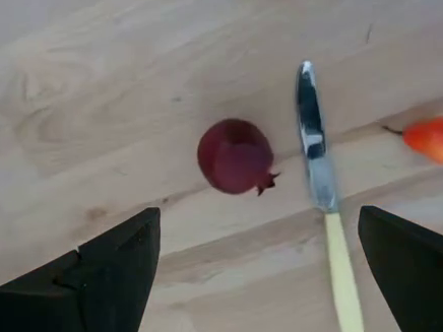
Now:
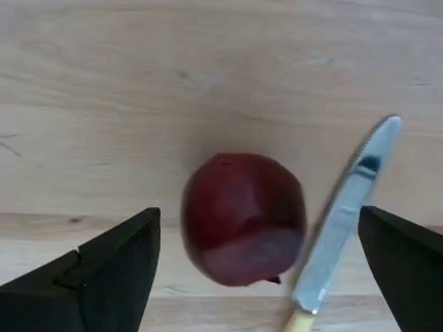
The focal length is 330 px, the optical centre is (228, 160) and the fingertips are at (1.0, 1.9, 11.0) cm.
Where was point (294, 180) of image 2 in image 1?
[250, 124]
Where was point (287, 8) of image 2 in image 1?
[206, 43]
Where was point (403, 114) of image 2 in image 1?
[312, 55]
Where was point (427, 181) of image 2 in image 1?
[362, 87]
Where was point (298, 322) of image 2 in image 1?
[328, 221]
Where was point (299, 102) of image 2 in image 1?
[245, 81]
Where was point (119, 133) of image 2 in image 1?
[165, 142]
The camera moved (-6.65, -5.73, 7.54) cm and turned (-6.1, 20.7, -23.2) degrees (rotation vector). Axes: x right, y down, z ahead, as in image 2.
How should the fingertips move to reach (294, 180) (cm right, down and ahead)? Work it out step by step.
In image 1: (250, 124)
Lens distortion: small
With the camera's turn undone = (250, 124) rotated by (6.1, -20.7, 23.2) degrees = (151, 74)
Shift in x = 151 - 294 = -143 px
Pixels from centre = 151 - 228 = -77 px
Depth = (focal length × move right - pixels from centre × move ahead) / shift = (330 × (-6.65) - (-77) × 7.54) / (-143) = (-2194.5 - (-580.58)) / (-143) = -1613.92 / (-143) = 11.3 cm
Right of the camera = (x - centre x) × depth / focal length = (294 - 228) × 11.3 / 330 = 2.3 cm
Down from the camera = (y - centre y) × depth / focal length = (180 - 160) × 11.3 / 330 = 0.7 cm
From the fingertips = (right, down, depth) - fingertips = (2.3, 0.7, 11.3) - (1.0, 1.9, 11.0) = (1.3, -1.2, 0.3) cm
Between the fingers? maybe
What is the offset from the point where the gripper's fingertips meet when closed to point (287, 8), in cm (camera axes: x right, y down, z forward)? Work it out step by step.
In image 1: (206, 43)
Lens distortion: small
With the camera's turn undone = (206, 43) rotated by (6.1, -20.7, 23.2) degrees = (141, -32)
Shift in x = 141 - 287 = -146 px
Pixels from centre = 141 - 228 = -87 px
Depth = (focal length × move right - pixels from centre × move ahead) / shift = (330 × (-6.65) - (-87) × 7.54) / (-146) = (-2194.5 - (-655.98)) / (-146) = -1538.52 / (-146) = 10.5 cm
Right of the camera = (x - centre x) × depth / focal length = (287 - 228) × 10.5 / 330 = 1.9 cm
Down from the camera = (y - centre y) × depth / focal length = (8 - 160) × 10.5 / 330 = -4.8 cm
From the fingertips = (right, down, depth) - fingertips = (1.9, -4.8, 10.5) - (1.0, 1.9, 11.0) = (0.9, -6.7, -0.5) cm
Between the fingers? no
